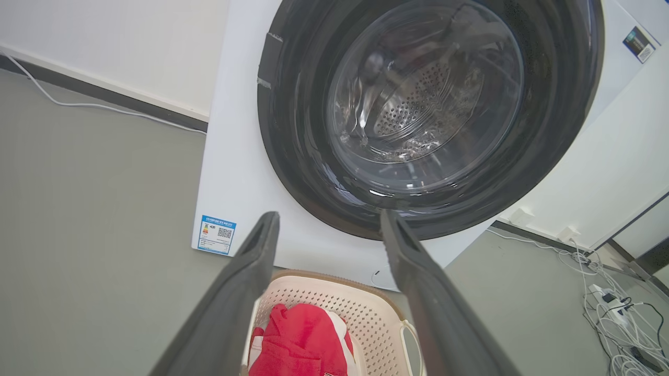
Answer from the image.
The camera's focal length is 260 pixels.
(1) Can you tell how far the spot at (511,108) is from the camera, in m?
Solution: 0.390 m
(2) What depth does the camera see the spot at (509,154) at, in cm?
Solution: 41.4 cm
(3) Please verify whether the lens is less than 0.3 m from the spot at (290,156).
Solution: No
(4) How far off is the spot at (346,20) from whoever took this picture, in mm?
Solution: 309 mm
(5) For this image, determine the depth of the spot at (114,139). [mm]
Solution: 718 mm
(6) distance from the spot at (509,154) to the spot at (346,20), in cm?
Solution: 33.5 cm
